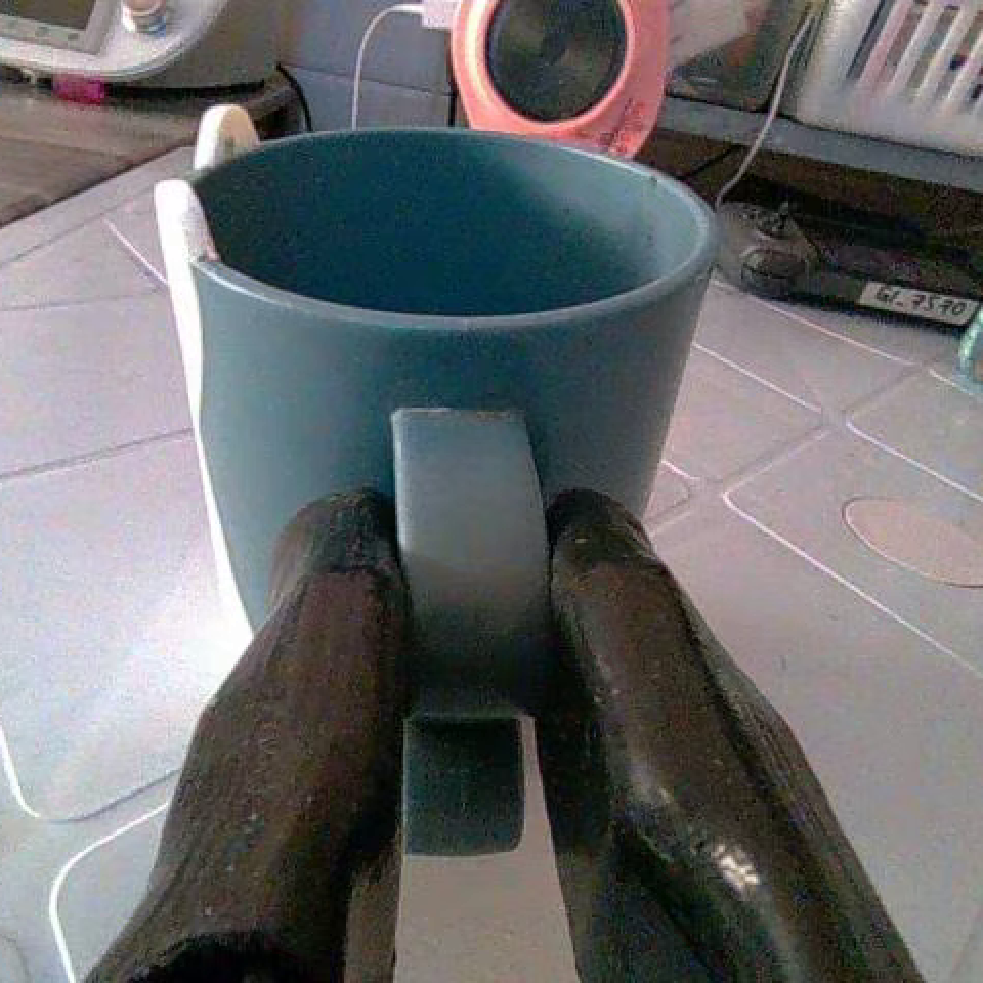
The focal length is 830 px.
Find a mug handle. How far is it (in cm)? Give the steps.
Pixel: (469, 506)
Opposite edges: (467, 410), (481, 852)
Size in pixels = sqrt((481 - 467)**2 + (852 - 410)**2) = 442 px
True size ~ 4.7 cm
Distance = focal length * true size / size in pixels = 830 * 4.7 / 442 = 8.8 cm
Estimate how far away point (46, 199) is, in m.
0.395
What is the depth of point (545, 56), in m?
0.467
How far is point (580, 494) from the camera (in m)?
0.090
